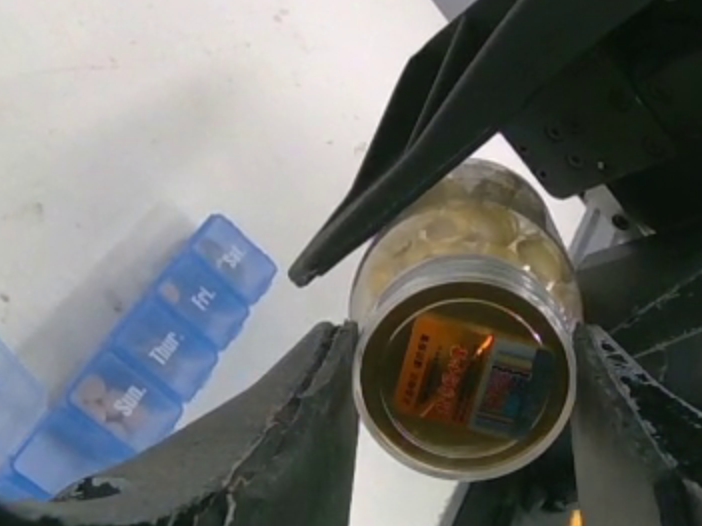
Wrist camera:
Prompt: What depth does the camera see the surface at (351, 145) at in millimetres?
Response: 479mm

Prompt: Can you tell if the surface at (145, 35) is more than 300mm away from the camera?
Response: yes

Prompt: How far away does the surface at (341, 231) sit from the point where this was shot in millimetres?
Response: 182mm

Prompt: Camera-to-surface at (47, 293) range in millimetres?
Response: 322mm

